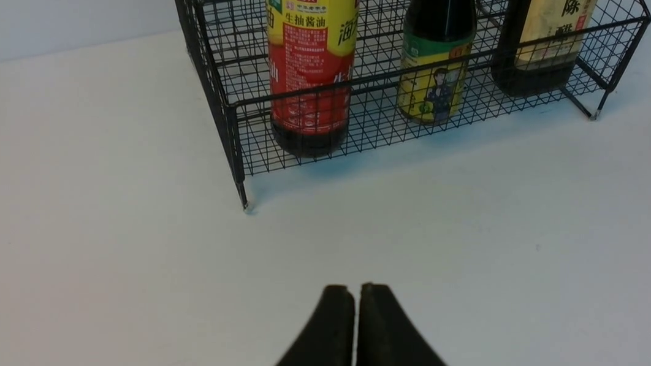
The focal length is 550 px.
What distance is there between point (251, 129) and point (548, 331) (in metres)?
0.304

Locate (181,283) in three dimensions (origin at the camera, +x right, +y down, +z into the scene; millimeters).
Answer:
(-106, 74, 413)

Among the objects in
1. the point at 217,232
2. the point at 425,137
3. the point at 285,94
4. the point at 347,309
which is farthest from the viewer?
the point at 425,137

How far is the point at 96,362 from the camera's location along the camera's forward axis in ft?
1.218

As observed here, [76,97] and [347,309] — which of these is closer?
[347,309]

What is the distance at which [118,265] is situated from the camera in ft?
1.389

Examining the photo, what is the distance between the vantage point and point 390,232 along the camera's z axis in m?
0.452

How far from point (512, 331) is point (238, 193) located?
23.8cm

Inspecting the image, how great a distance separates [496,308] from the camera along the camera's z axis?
407 mm

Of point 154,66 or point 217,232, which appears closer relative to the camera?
point 217,232

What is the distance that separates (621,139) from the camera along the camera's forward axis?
546 millimetres

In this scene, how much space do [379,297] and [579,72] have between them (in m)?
0.591

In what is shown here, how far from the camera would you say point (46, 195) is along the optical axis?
46.6 centimetres

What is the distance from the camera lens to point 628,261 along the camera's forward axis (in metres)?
0.441

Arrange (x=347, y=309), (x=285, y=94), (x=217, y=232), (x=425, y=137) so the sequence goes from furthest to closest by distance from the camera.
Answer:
(x=425, y=137) → (x=217, y=232) → (x=285, y=94) → (x=347, y=309)

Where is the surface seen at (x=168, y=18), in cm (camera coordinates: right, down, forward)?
(-17.1, -18.0, 61.7)

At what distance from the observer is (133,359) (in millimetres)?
373

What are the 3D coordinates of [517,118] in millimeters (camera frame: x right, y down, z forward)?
(196, -66, 560)

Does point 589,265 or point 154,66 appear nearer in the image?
point 589,265

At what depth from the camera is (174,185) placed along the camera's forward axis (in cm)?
47.9

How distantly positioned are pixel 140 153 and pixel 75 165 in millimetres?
54

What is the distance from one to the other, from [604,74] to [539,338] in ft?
1.151

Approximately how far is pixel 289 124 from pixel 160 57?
0.250 meters
